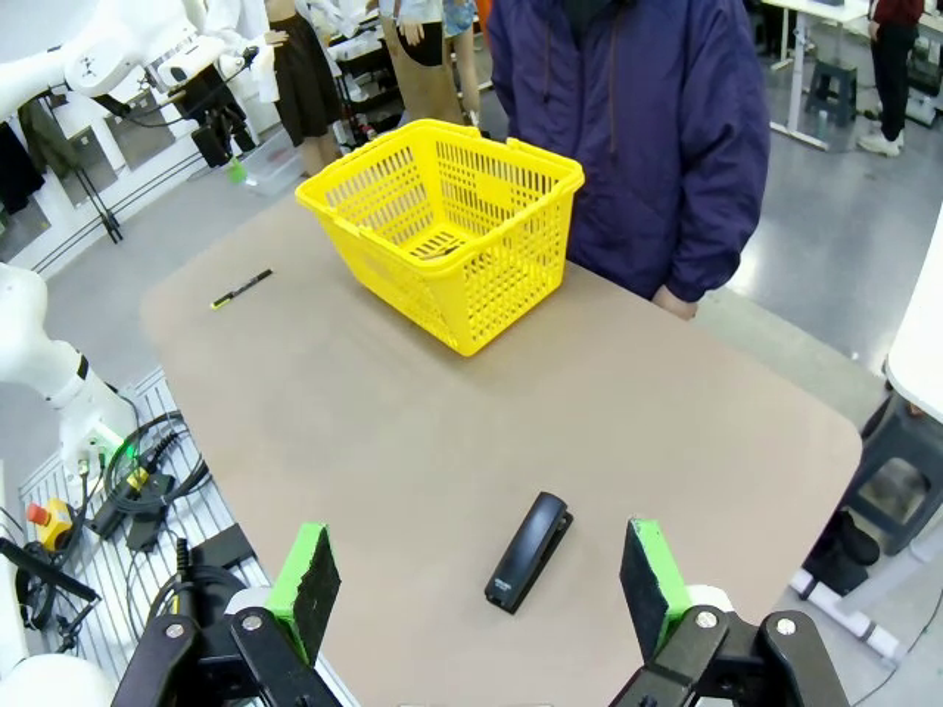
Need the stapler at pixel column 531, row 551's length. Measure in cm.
Looks like 11.5 centimeters.

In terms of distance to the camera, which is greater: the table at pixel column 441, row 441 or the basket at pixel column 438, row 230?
the basket

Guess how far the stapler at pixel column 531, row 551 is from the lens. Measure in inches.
Looks like 18.5 inches.

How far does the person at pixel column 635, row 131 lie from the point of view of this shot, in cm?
It's about 61.7 centimeters away.

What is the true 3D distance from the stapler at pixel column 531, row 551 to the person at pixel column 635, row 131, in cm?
Estimated: 51.7 centimeters.

